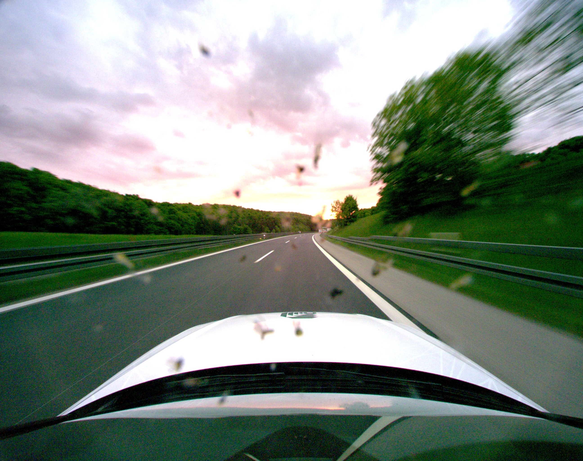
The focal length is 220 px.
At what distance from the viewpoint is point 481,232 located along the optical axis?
35.0 ft

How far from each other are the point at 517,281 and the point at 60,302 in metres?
9.47

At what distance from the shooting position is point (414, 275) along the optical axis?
7.20 m

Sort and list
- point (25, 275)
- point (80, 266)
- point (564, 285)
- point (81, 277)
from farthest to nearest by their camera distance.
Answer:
point (81, 277) → point (80, 266) → point (25, 275) → point (564, 285)

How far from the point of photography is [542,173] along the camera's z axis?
12990 millimetres

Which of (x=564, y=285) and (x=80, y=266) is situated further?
(x=80, y=266)

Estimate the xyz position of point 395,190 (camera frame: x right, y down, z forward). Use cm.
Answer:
(977, -371, 2127)

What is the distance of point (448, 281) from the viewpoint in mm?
5906

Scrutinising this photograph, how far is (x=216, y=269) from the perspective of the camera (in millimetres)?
8798

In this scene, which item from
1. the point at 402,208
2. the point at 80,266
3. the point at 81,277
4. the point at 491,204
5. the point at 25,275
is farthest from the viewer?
the point at 402,208

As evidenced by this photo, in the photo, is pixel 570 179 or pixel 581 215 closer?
pixel 581 215

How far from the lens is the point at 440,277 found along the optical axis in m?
6.31

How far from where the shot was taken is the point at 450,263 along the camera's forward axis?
6.07 meters

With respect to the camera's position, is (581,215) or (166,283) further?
(581,215)

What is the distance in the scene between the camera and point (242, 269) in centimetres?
882

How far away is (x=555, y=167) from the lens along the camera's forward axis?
44.1 feet

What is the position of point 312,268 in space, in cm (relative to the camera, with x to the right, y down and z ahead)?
(72, 161, 908)

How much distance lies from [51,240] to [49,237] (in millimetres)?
1533

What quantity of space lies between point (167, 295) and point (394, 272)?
708 cm

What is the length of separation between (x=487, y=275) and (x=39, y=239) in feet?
112

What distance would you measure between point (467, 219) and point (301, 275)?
35.6 feet

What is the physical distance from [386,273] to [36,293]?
996 centimetres

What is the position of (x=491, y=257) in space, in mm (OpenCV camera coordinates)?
(7217, 1022, 8041)
